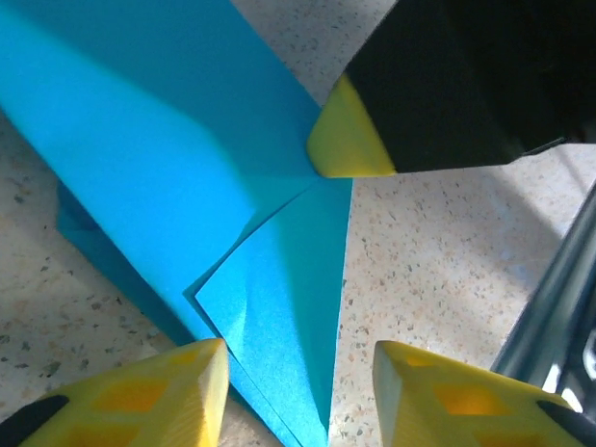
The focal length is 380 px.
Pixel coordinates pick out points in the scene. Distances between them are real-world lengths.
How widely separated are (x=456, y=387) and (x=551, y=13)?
85mm

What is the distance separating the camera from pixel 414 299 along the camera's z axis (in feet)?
0.655

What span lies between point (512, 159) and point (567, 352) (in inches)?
9.76

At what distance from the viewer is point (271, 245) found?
0.144 m

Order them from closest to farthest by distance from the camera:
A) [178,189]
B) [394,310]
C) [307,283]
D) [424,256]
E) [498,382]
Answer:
[498,382], [178,189], [307,283], [394,310], [424,256]

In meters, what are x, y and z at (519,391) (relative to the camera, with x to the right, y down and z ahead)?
(0.040, 0.030, 0.067)

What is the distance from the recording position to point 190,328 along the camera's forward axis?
12.4 centimetres

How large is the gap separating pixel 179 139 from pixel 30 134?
0.044 meters

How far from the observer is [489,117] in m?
0.099

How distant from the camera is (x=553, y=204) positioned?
1.075 ft

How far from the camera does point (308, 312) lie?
0.149m

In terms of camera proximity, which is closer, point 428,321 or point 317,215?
point 317,215

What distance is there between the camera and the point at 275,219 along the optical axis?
0.148m

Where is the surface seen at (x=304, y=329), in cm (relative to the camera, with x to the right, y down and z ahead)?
(0.3, 4.2, 14.7)

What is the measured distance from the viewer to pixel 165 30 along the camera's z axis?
139 millimetres

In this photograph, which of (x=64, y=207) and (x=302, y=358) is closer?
(x=64, y=207)

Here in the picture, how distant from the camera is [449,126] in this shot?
10.5 centimetres

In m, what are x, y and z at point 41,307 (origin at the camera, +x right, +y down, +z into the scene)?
(-0.077, 0.025, 0.111)

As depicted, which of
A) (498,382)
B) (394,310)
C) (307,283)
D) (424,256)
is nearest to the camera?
(498,382)

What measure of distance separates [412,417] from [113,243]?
0.099 m

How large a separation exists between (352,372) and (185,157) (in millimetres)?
115

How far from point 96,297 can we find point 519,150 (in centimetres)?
13.4

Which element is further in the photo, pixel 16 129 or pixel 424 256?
pixel 424 256
